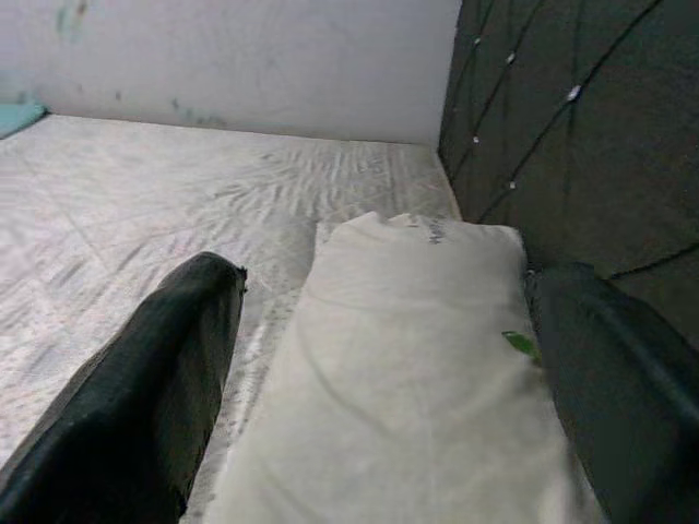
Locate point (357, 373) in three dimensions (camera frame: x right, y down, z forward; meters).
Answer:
(0.009, 0.107, 0.417)

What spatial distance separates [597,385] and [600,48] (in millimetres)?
543

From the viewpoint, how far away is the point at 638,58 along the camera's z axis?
42.5 centimetres

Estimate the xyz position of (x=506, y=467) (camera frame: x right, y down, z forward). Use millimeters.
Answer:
(122, 162, 346)

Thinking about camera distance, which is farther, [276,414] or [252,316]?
[252,316]

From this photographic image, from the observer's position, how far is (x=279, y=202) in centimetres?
102.2

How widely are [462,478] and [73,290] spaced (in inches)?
26.12

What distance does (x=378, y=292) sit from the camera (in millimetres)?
518

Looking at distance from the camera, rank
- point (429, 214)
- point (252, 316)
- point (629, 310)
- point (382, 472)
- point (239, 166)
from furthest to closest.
point (239, 166)
point (429, 214)
point (252, 316)
point (382, 472)
point (629, 310)

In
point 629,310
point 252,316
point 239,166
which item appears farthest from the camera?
point 239,166

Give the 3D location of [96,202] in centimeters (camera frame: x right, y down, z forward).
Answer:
(-54.6, -12.3, 96.9)

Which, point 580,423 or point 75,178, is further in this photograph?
point 75,178

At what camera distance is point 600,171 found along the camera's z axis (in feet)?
1.556

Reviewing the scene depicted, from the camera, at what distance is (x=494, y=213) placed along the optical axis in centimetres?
79.8

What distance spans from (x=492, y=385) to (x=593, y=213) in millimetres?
225

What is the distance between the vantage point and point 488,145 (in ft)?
2.795

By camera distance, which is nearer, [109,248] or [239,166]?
[109,248]

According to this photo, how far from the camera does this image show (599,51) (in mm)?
492

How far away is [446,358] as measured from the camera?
0.426 m

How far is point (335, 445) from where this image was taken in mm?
364

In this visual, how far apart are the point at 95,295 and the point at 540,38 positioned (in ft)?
2.581

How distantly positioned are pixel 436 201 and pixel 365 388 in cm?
74.2

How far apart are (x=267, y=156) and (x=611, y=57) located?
929 mm
